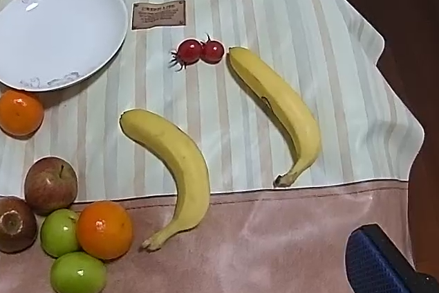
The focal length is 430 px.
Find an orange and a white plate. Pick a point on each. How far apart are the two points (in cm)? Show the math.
Orange: at (20, 114), depth ~ 49.3 cm
White plate: at (56, 33), depth ~ 58.3 cm
Offset in the image plane ~ 11.3 cm
Depth offset = 58.3 - 49.3 = 9.0 cm
Straight-line distance = sqrt(offset in the image plane**2 + depth offset**2) = sqrt(11.3**2 + 9.0**2) = 14.4 cm
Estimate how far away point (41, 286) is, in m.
0.414
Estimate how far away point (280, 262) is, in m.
0.405
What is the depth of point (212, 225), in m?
0.428
